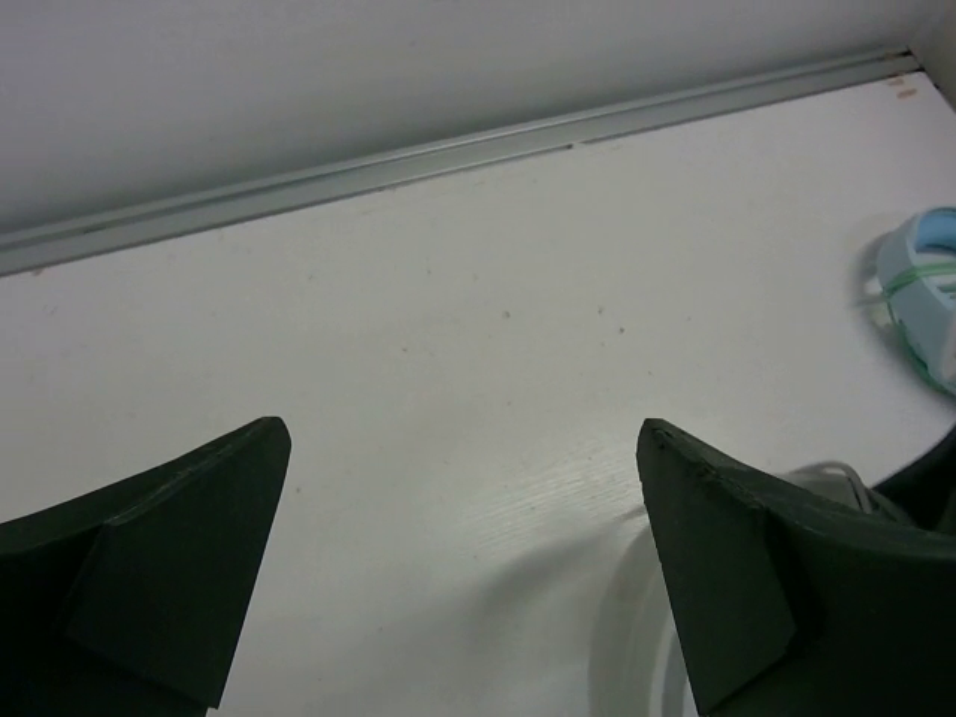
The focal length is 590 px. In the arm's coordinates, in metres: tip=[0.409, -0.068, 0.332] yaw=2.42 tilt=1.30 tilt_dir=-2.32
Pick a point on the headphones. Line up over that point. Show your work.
Headphones: pixel (635, 665)
Going straight down, the gripper lands at: (427, 558)
Gap right in the image ~ 0.159 m
Gap up in the image ~ -0.076 m
Image right, in the arm's axes = (cos(yaw), sin(yaw)) = (cos(2.42), sin(2.42)) = (-0.751, 0.661)
Image up, in the arm's axes = (-sin(yaw), cos(yaw)) = (-0.661, -0.751)
Move = gap right * image right + gap up * image up = 0.159 * (-0.751, 0.661) + (-0.076) * (-0.661, -0.751) = (-0.069, 0.162) m
New position = tip + move = (0.409, -0.068) + (-0.069, 0.162) = (0.340, 0.094) m
Distance to move = sqrt((-0.069)**2 + 0.162**2) = 0.176 m
Lined up to begin with (within 0.02 m)? 0.176 >= 0.02, so no
